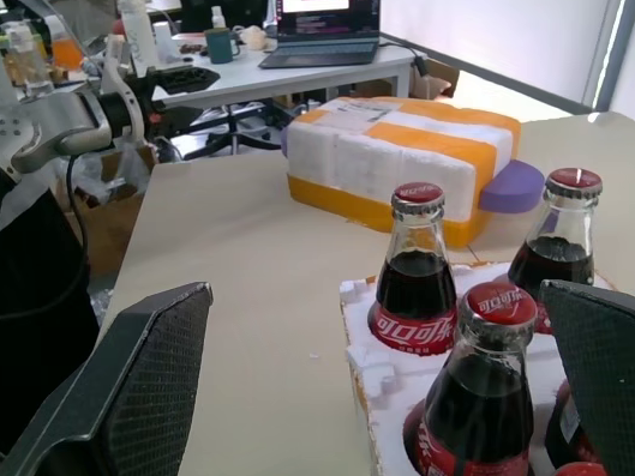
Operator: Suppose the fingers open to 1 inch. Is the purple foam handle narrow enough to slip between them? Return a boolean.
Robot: false
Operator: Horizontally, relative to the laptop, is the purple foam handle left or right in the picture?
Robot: right
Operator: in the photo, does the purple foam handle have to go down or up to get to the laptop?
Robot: up
